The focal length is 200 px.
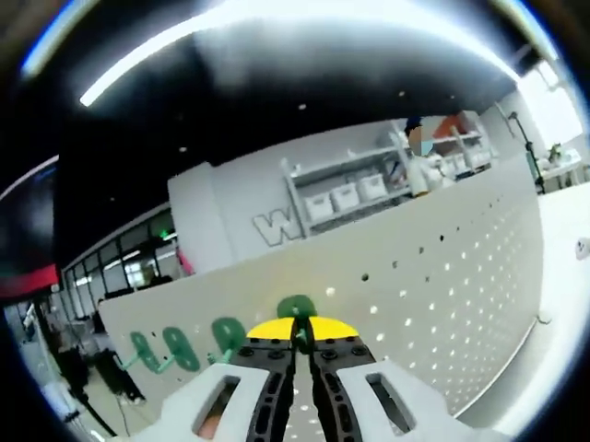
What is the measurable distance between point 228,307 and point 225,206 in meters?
2.755

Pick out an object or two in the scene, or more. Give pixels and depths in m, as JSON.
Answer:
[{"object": "white mounting plate", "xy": [433, 276], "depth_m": 0.126}]

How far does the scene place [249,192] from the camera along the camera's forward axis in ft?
8.864

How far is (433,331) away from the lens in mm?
122

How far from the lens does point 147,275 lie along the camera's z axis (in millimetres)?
2936

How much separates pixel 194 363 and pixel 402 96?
135.90 inches

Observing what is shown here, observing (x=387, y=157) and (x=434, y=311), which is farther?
(x=387, y=157)

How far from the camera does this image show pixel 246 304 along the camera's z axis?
120mm

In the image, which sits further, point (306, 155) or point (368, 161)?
point (306, 155)

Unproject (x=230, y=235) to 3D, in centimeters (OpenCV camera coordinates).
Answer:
(-94.1, 14.4, 263.5)

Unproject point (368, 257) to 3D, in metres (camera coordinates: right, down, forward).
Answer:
(0.047, 0.022, 0.126)

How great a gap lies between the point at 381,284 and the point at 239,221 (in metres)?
2.686

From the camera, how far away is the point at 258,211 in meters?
2.682

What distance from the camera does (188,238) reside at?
2404 millimetres

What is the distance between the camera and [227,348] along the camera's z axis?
0.381ft

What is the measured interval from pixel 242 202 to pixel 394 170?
2365 mm

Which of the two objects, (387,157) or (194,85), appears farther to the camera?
(387,157)

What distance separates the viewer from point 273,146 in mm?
2763
